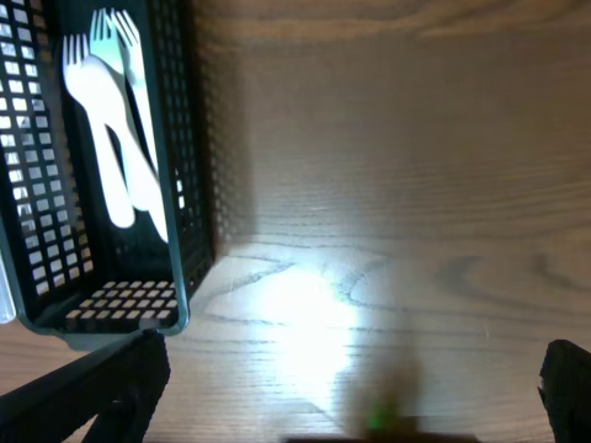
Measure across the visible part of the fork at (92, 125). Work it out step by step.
Real span ≈ 15.7 cm
Edges: (68, 36), (120, 226)
Apparent span = √((120 - 68)² + (226 - 36)²) = 197 px
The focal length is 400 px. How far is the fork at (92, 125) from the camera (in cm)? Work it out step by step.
Depth = focal length · real span / apparent span = 400 · 15.7 / 197 = 31.9 cm
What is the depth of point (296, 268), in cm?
35.8
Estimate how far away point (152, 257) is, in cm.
35.7
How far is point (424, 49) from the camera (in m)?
0.307
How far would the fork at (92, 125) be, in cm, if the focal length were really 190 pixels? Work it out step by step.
Depth = focal length · real span / apparent span = 190 · 15.7 / 197 = 15.1 cm
